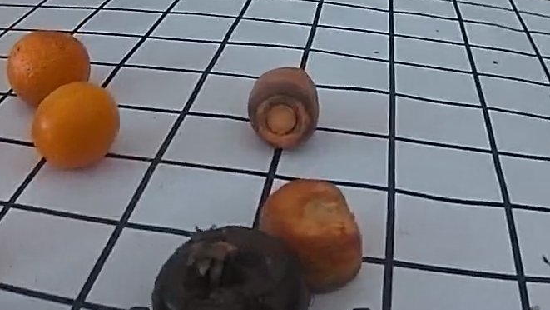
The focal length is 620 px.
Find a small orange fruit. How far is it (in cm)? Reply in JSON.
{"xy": [74, 130], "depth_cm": 23.4}
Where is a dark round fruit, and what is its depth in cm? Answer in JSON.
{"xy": [231, 299], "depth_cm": 14.2}
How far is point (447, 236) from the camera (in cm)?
21.9
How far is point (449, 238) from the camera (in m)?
0.218
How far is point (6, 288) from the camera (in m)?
0.193
